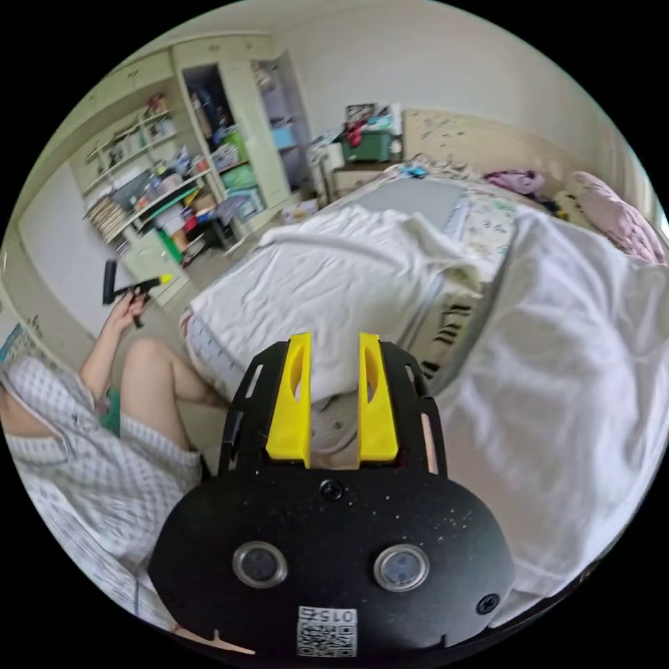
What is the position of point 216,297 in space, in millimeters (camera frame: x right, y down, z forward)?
(-448, -153, 648)

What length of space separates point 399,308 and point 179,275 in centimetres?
306.1

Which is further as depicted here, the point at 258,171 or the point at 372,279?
the point at 258,171

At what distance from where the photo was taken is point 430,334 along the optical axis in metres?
0.470

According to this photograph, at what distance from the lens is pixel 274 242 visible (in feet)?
2.680

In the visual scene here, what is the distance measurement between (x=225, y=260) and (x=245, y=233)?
2.042 feet

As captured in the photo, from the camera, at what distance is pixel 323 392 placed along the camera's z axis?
409 mm

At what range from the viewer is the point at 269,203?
9.107ft

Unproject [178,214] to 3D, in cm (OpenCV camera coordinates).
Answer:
(-231.5, -182.8, 197.8)

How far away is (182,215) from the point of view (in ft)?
6.703

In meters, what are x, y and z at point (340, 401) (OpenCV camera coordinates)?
(0.009, 0.129, 0.398)

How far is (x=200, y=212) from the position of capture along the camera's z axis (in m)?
2.047

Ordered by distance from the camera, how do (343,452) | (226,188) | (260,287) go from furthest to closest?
(226,188) → (260,287) → (343,452)

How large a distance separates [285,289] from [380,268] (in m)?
0.300

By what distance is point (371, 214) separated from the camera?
87.5 cm

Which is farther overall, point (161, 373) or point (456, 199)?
point (456, 199)

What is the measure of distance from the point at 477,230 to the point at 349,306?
85.1cm

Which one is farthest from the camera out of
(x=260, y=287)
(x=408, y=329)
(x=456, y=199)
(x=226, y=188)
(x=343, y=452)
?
(x=226, y=188)

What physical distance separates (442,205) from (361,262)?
0.877 meters

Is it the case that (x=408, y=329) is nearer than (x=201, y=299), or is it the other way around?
(x=408, y=329)

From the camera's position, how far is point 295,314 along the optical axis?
52.8 centimetres

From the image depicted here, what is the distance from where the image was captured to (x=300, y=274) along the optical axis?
62.2 cm

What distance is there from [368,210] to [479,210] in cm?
76.7
